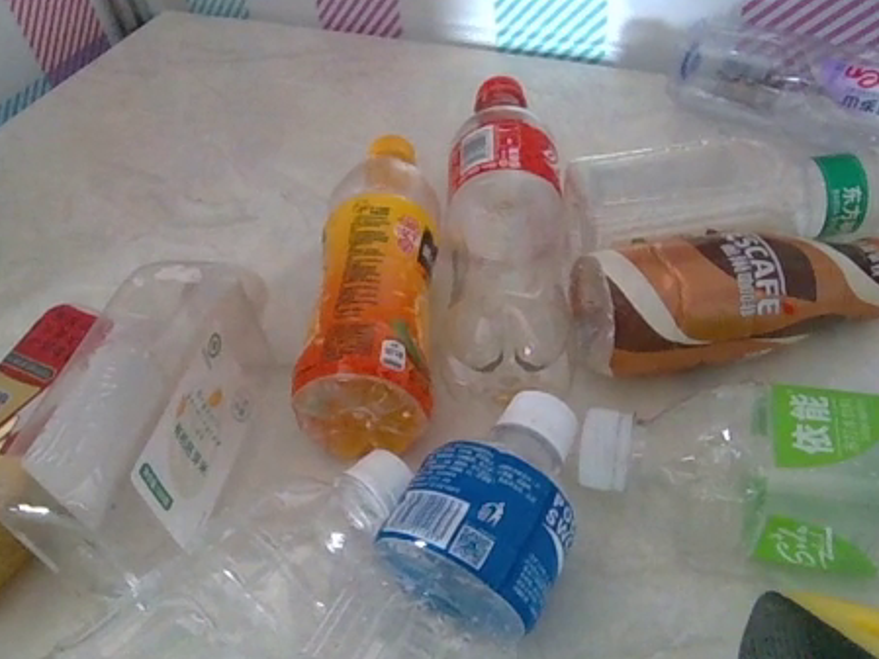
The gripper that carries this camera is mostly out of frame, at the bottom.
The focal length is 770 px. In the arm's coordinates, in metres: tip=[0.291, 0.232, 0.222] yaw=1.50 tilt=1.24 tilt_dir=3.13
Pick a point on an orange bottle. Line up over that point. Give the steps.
Orange bottle: pixel (361, 374)
Where the gripper would land: below the picture
Offset right in the picture ~ -0.024 m
Offset up in the picture ~ 0.179 m
Picture right, in the arm's axes = (cos(yaw), sin(yaw)) = (cos(1.50), sin(1.50)) = (0.071, 0.997)
Picture up, in the arm's axes = (-sin(yaw), cos(yaw)) = (-0.997, 0.071)
Move = offset right * picture right + offset up * picture up = -0.024 * (0.071, 0.997) + 0.179 * (-0.997, 0.071) = (-0.180, -0.011) m
Goal = tip + move = (0.291, 0.232) + (-0.180, -0.011) = (0.111, 0.221) m
Distance to move = sqrt((-0.180)**2 + (-0.011)**2) = 0.180 m
Lined up to begin with (within 0.02 m)? 0.180 >= 0.02, so no
